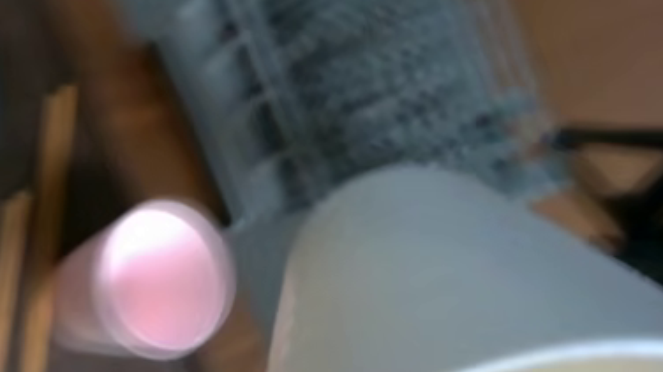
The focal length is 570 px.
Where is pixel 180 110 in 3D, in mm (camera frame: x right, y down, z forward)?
(-111, -55, 415)

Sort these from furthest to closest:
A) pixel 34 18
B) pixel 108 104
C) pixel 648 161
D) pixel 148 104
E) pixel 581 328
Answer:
pixel 148 104, pixel 108 104, pixel 34 18, pixel 648 161, pixel 581 328

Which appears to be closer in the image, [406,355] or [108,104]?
[406,355]

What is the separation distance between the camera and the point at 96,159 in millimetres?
361

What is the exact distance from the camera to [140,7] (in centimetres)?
40.0

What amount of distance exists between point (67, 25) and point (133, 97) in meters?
0.064

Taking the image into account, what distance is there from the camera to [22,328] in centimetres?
29.2

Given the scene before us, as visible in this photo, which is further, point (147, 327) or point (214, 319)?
point (214, 319)

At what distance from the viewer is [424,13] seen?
760mm

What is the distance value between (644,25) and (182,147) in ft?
2.167

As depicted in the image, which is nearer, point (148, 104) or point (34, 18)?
point (34, 18)

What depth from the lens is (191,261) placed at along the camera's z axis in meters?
0.306

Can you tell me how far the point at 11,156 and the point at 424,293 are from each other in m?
0.310

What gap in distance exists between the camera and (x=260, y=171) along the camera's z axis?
15.50 inches

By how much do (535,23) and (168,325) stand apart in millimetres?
758

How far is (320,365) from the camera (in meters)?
0.079

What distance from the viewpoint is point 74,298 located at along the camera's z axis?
0.892ft

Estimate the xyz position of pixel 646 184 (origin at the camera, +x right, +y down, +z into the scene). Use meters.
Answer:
(0.161, 0.000, 0.321)

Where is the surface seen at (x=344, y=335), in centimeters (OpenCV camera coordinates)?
(0.2, 2.2, 8.2)

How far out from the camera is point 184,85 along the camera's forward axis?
39.6cm

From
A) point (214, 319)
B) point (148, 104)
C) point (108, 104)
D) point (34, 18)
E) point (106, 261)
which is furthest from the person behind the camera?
point (148, 104)

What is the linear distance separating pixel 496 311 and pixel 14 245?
30.3 cm

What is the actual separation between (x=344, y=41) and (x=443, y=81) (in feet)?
0.663
